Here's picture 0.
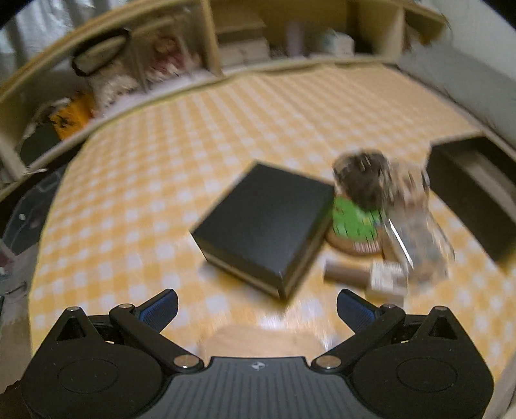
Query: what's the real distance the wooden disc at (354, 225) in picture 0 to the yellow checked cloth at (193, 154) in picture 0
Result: 27.1 centimeters.
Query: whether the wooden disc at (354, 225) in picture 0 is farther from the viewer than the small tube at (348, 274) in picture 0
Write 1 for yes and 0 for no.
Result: 1
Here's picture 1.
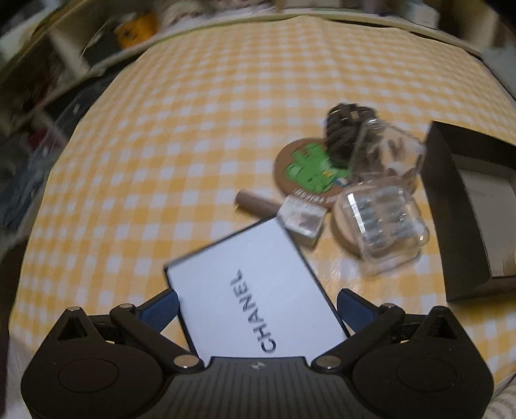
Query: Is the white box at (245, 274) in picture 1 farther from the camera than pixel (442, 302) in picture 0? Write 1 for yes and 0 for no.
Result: 0
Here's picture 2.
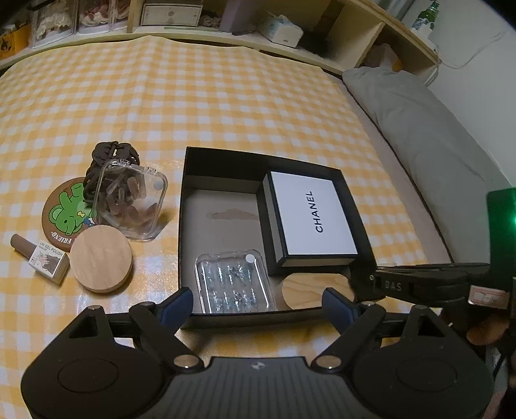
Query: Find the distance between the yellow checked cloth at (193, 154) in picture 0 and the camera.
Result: 36.9 centimeters.
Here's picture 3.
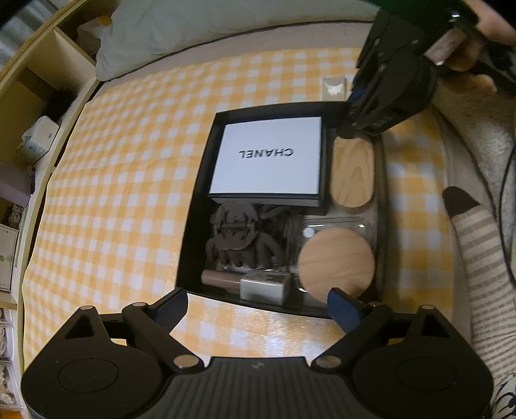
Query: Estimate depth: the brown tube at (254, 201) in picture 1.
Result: 22.5 centimeters.
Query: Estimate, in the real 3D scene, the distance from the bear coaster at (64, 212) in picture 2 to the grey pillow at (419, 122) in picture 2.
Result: 74.7 centimeters.
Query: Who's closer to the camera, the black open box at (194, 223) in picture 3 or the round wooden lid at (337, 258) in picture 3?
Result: The round wooden lid.
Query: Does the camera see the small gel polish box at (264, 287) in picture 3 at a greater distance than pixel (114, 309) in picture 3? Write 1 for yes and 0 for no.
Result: 0
